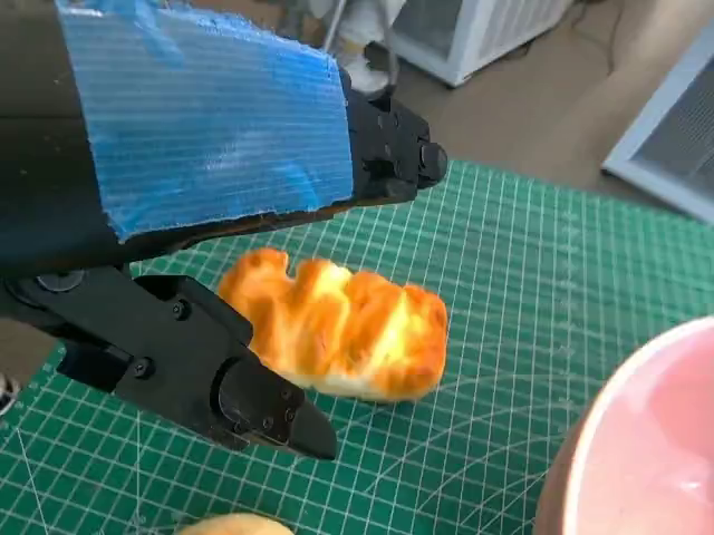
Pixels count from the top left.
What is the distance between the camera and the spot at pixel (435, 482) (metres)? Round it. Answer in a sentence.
In this image, the depth of the spot at pixel (435, 482) is roughly 0.20 m.

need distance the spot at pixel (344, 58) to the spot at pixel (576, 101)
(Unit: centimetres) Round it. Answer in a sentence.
The distance of the spot at pixel (344, 58) from the spot at pixel (576, 101) is about 76 cm.

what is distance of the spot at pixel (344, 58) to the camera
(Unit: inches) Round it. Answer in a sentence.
Seen from the camera, the spot at pixel (344, 58) lies at a depth of 46 in.

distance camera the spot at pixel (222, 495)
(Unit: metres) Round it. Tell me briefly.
The spot at pixel (222, 495) sits 0.19 m from the camera.

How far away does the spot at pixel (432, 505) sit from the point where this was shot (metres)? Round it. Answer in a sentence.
The distance between the lens and the spot at pixel (432, 505) is 0.19 m.

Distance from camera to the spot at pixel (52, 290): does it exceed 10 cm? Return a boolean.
False

